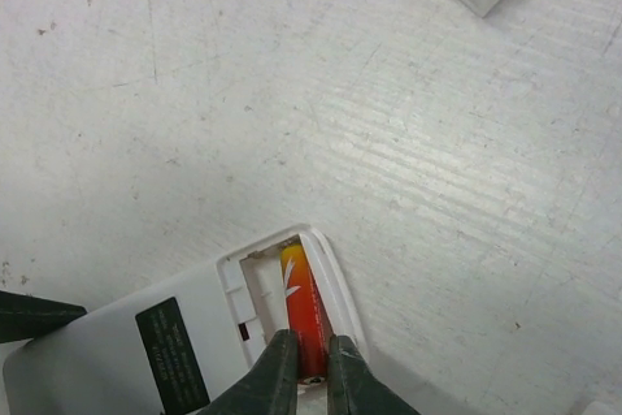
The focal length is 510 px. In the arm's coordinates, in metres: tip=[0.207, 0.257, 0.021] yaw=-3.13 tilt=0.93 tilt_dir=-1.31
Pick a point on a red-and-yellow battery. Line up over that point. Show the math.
Red-and-yellow battery: at (307, 316)
Spot straight below the gripper: (333, 342)
Offset right in the picture ≈ -0.003 m
Offset up in the picture ≈ 0.009 m
Picture right, in the arm's axes = (cos(yaw), sin(yaw)) = (cos(-3.13), sin(-3.13)) = (-1.000, -0.012)
Picture up, in the arm's axes = (-sin(yaw), cos(yaw)) = (0.012, -1.000)
Move = offset right × picture right + offset up × picture up = -0.003 × (-1.000, -0.012) + 0.009 × (0.012, -1.000) = (0.003, -0.009) m
Goal = tip + move = (0.207, 0.257) + (0.003, -0.009) = (0.210, 0.248) m
Length of the move = √(0.003² + (-0.009)²) = 0.009 m
Lined up before the move (within 0.02 m)? 0.009 < 0.02, so yes
